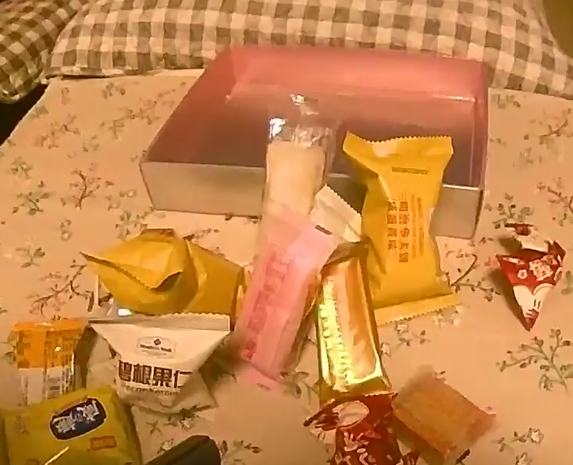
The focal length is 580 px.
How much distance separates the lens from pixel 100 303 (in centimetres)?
38.9

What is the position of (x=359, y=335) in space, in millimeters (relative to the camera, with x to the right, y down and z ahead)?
(39, 56, 309)

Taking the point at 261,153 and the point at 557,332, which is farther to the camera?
the point at 261,153

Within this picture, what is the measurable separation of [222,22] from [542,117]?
34.1 centimetres

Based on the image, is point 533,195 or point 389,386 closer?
point 389,386

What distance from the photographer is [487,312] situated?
353 millimetres

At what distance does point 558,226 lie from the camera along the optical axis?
0.40 meters

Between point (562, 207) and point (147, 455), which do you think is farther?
point (562, 207)

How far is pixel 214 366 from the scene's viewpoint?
350 millimetres

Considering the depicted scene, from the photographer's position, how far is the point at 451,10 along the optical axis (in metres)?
0.55

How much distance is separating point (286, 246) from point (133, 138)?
0.28 m

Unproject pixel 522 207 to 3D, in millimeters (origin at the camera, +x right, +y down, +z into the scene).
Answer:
(180, -22, 421)

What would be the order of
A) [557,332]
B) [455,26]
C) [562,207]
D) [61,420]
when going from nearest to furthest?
1. [61,420]
2. [557,332]
3. [562,207]
4. [455,26]

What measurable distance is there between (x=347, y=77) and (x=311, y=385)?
12.97 inches

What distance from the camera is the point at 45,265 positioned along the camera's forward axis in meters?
0.43

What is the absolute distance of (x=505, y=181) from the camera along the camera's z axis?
0.45 metres

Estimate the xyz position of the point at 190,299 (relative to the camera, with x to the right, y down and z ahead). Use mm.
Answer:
(-51, 34, 303)

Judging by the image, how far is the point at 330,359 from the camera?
0.30 m

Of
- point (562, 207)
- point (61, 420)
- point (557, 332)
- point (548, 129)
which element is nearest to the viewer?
point (61, 420)

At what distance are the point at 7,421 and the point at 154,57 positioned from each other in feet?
1.40

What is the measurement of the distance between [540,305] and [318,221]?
15.3 cm

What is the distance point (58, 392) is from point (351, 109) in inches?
13.88

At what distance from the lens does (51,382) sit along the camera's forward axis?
332mm
